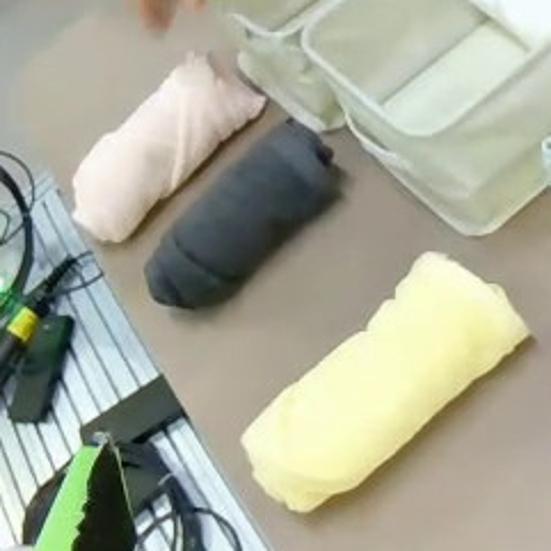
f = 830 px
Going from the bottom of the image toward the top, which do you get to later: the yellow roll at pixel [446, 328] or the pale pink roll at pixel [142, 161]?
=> the pale pink roll
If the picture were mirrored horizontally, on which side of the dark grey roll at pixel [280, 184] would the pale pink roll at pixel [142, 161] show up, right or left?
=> right
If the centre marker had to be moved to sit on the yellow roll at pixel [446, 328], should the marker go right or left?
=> right
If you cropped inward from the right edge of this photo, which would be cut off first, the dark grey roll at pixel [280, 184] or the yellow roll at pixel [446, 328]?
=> the yellow roll
